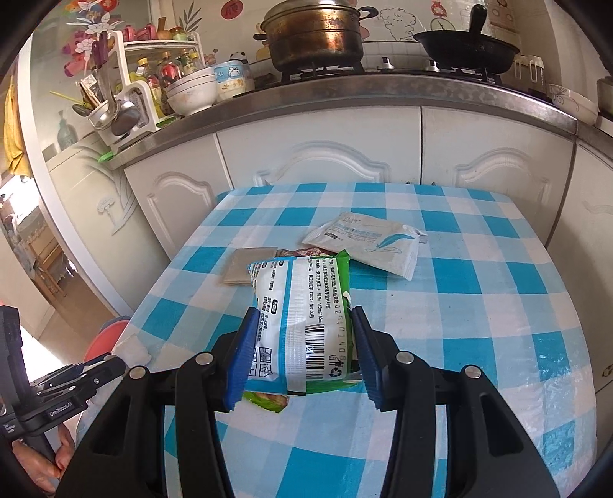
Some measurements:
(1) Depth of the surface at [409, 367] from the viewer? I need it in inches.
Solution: About 2.8 inches.
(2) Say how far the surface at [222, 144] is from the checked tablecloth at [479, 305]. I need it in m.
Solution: About 0.533 meters.
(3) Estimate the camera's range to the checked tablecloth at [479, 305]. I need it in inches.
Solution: About 7.8 inches.
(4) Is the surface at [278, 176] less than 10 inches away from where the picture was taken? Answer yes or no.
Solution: No.
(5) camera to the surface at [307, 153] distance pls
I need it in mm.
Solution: About 432 millimeters.
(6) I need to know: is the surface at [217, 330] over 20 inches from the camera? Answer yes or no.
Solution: No.
